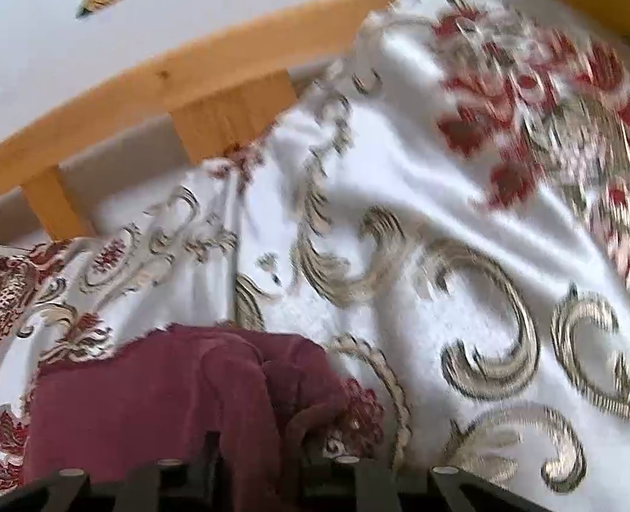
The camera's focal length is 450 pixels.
Input: Which one is deeper in the image, the spot at x=587, y=50 or the spot at x=224, y=171?
Output: It's the spot at x=224, y=171.
Input: distance camera the spot at x=450, y=290
Output: Maybe 18.4 centimeters.
Input: Compared with the spot at x=525, y=130, is the spot at x=587, y=504 closer to the camera?
Output: Yes
Input: Less than 10 centimeters from the camera: is that where the spot at x=431, y=51 is?
Output: No
Input: i need the depth for the spot at x=372, y=216
Output: About 23.0 centimeters from the camera.
Input: What is the true 3D distance from the spot at x=431, y=51 to the spot at x=587, y=50?
Output: Roughly 9.6 centimeters in a straight line.
